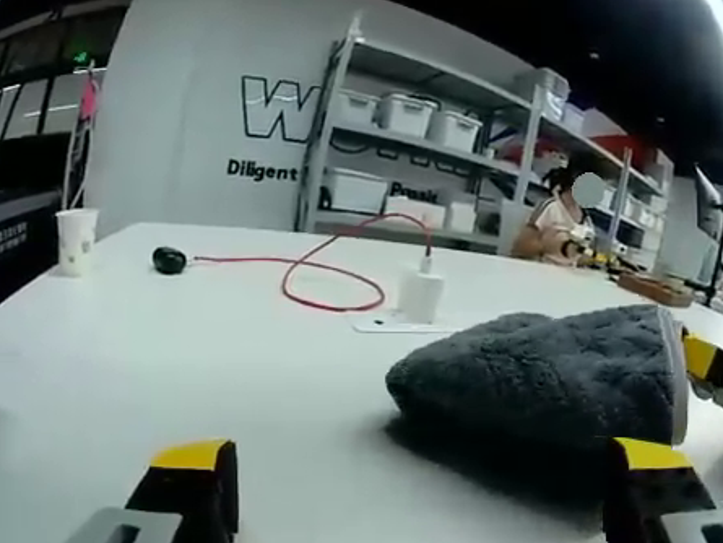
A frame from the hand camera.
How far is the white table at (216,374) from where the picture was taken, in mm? around 233 mm
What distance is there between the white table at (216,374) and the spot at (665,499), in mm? around 263 mm
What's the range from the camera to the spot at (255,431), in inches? around 7.2 in
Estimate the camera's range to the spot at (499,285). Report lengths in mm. around 675 mm
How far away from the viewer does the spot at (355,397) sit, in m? around 0.236 m
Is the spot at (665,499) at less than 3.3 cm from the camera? no
